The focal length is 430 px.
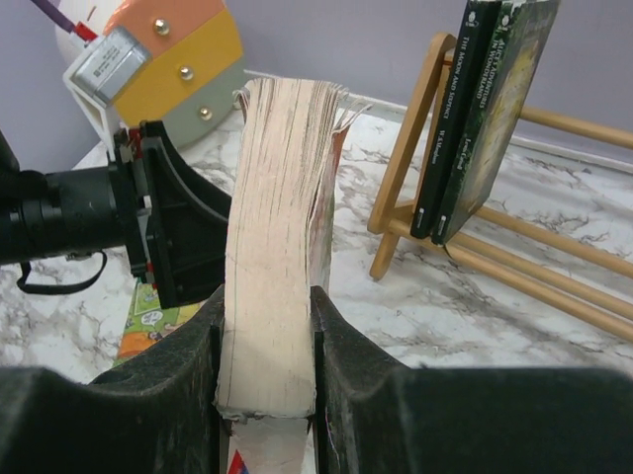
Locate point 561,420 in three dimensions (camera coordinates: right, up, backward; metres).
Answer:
(0.018, -0.014, -0.033)

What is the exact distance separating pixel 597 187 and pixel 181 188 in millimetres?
539

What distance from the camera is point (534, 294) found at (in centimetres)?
40.7

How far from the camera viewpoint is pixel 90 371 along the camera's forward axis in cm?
53.7

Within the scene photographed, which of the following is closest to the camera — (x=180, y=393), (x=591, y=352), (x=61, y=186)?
(x=180, y=393)

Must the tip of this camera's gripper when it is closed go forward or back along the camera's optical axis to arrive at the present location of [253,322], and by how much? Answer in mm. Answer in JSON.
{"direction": "back", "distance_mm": 39}

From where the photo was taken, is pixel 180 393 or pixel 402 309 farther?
pixel 402 309

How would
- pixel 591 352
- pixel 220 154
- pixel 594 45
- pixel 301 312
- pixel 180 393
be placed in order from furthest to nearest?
pixel 220 154 → pixel 594 45 → pixel 591 352 → pixel 301 312 → pixel 180 393

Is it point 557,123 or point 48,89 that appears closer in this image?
point 557,123

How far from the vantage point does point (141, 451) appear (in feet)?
0.173

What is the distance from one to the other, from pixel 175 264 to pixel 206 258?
0.74 inches

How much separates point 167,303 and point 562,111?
554mm

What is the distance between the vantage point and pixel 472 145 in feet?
1.235

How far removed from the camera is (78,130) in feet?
2.606

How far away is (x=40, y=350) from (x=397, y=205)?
20.40 inches

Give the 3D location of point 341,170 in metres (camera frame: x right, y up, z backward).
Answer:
(0.037, 0.100, -0.648)

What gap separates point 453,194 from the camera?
406mm

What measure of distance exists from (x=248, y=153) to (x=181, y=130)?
0.615m

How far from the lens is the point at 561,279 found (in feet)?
1.501

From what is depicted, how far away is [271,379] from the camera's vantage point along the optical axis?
0.104 m

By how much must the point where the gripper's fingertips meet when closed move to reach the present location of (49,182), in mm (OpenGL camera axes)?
(-153, 54, -111)

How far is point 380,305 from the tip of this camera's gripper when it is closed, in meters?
0.388

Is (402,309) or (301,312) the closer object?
(301,312)

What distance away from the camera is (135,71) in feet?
0.779

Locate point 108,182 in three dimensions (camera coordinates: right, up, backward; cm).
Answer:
(-13.2, 3.5, -26.4)

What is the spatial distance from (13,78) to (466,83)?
0.711m

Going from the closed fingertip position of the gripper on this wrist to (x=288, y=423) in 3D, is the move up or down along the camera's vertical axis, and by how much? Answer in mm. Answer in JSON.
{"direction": "down", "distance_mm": 26}
